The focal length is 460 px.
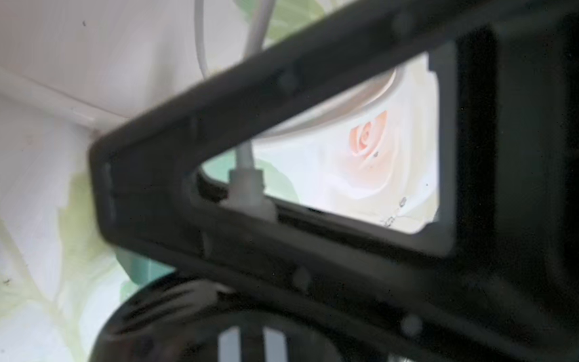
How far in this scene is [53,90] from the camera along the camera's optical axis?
0.489 feet

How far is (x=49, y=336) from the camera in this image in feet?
0.513

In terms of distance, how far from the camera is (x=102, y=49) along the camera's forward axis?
158 millimetres

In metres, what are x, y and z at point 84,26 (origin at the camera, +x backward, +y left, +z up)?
(-0.153, 0.072, 0.051)

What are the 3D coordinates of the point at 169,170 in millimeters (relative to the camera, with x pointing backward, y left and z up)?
(-67, 18, 2)

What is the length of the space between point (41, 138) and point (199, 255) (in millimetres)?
109

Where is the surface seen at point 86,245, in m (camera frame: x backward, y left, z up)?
(-0.161, 0.075, -0.022)

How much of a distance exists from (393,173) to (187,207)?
20.6cm

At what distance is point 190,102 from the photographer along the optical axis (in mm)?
64

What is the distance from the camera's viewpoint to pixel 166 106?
6.5cm

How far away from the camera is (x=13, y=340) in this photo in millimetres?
149

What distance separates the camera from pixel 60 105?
5.93 inches

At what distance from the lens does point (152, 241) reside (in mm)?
68

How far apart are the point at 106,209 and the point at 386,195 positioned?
0.685ft

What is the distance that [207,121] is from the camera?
0.212ft
